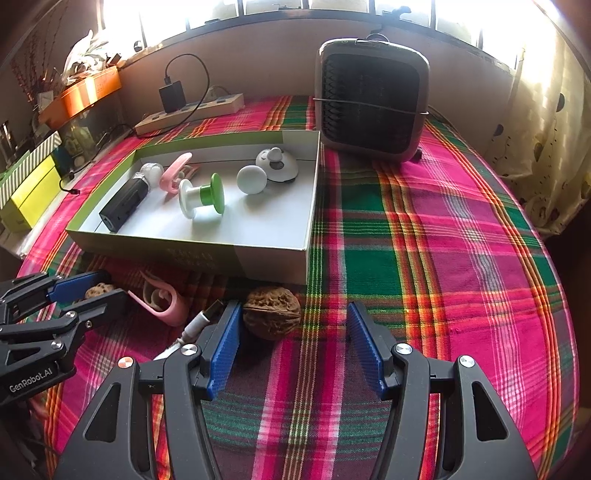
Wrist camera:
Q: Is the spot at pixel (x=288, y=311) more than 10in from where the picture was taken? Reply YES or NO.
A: NO
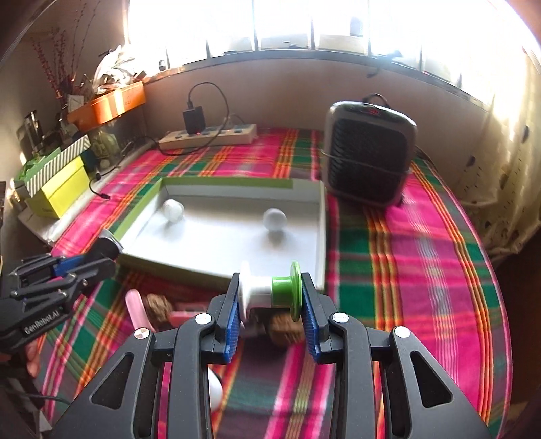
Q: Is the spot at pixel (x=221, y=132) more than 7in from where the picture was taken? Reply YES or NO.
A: YES
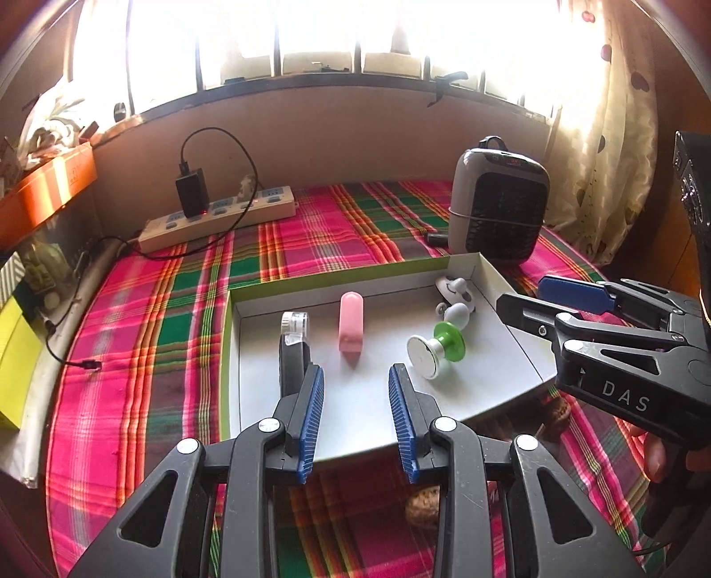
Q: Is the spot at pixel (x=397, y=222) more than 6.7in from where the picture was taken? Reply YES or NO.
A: YES
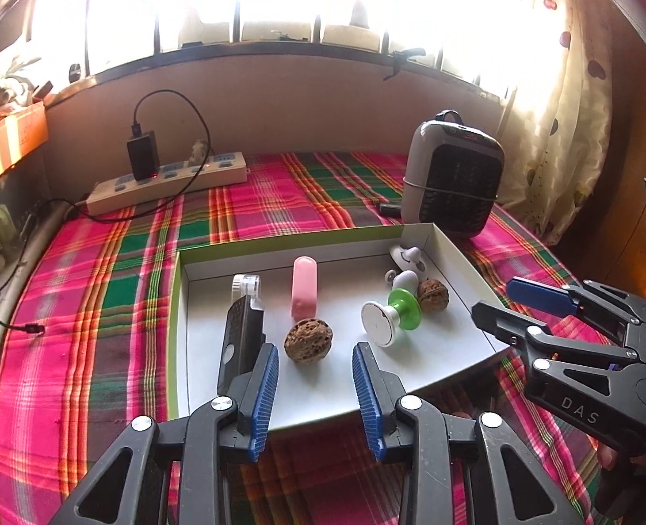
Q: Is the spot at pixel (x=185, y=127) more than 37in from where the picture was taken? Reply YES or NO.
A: NO
